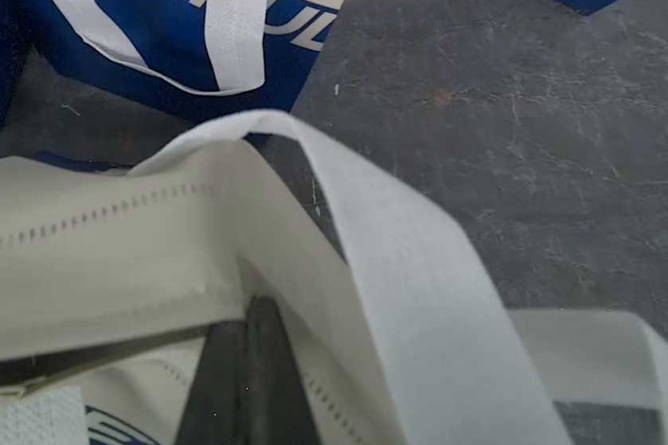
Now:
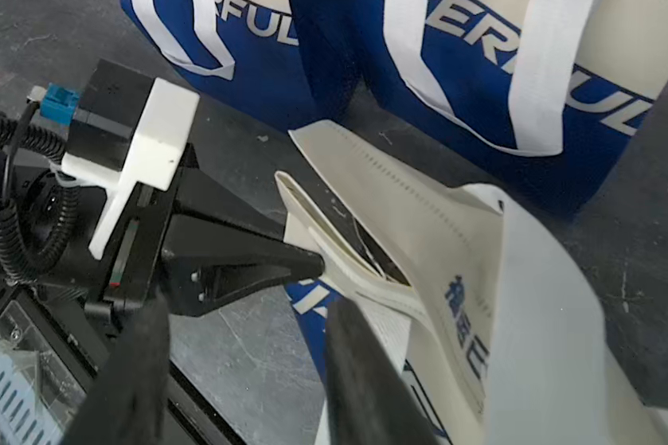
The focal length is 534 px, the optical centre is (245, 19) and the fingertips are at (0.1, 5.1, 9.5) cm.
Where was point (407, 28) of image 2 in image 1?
out of view
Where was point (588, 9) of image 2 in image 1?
out of view
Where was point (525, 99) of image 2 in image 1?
[222, 33]
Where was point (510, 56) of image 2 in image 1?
out of view
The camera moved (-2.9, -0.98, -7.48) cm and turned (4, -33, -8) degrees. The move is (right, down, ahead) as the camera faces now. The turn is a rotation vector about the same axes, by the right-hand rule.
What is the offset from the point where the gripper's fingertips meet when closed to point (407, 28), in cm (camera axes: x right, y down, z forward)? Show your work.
In image 1: out of view, so can't triangulate
Estimated depth ≈ 30.0 cm
Right of the camera = (x − centre x) × depth / focal length = (407 − 245) × 30.0 / 534 = 9.1 cm
Down from the camera = (y − centre y) × depth / focal length = (28 − 19) × 30.0 / 534 = 0.5 cm
From the fingertips = (right, down, depth) − fingertips = (9.1, 0.5, 30.0) − (0.1, 5.1, 9.5) = (9.0, -4.6, 20.5) cm
Between the fingers? no
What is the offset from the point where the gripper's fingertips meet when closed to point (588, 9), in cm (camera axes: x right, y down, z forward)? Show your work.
In image 1: out of view, so can't triangulate
Estimated depth ≈ 23.7 cm
Right of the camera = (x − centre x) × depth / focal length = (588 − 245) × 23.7 / 534 = 15.2 cm
Down from the camera = (y − centre y) × depth / focal length = (9 − 19) × 23.7 / 534 = -0.4 cm
From the fingertips = (right, down, depth) − fingertips = (15.2, -0.4, 23.7) − (0.1, 5.1, 9.5) = (15.1, -5.5, 14.2) cm
Between the fingers? no
